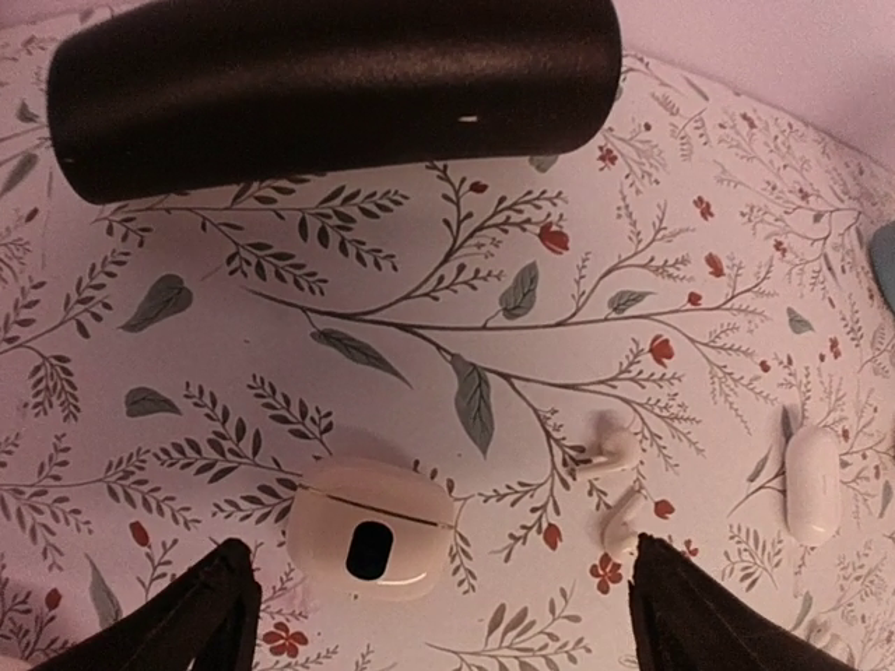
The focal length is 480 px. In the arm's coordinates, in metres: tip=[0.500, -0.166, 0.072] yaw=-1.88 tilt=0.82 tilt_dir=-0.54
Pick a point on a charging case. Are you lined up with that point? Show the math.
Charging case: pixel (371, 523)
Spot straight below the gripper: (407, 546)
Offset right in the image ≈ -0.012 m
Offset up in the image ≈ 0.008 m
Image right, in the arm's axes = (cos(yaw), sin(yaw)) = (cos(-1.88), sin(-1.88)) = (-0.304, -0.953)
Image up, in the arm's axes = (-sin(yaw), cos(yaw)) = (0.953, -0.304)
Move = offset right * image right + offset up * image up = -0.012 * (-0.304, -0.953) + 0.008 * (0.953, -0.304) = (0.011, 0.009) m
Goal = tip + move = (0.500, -0.166) + (0.011, 0.009) = (0.511, -0.157) m
Distance to move = sqrt(0.011^2 + 0.009^2) = 0.014 m
Lined up (within 0.02 m)? 0.014 < 0.02, so yes
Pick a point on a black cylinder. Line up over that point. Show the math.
Black cylinder: pixel (178, 94)
Spot straight below the gripper: (407, 546)
Offset right in the image ≈ -0.085 m
Offset up in the image ≈ 0.129 m
Image right, in the arm's axes = (cos(yaw), sin(yaw)) = (cos(-1.88), sin(-1.88)) = (-0.304, -0.953)
Image up, in the arm's axes = (-sin(yaw), cos(yaw)) = (0.953, -0.304)
Move = offset right * image right + offset up * image up = -0.085 * (-0.304, -0.953) + 0.129 * (0.953, -0.304) = (0.149, 0.042) m
Goal = tip + move = (0.500, -0.166) + (0.149, 0.042) = (0.649, -0.124) m
Distance to move = sqrt(0.149^2 + 0.042^2) = 0.155 m
Lined up before moving (within 0.02 m)? 0.155 >= 0.02, so no
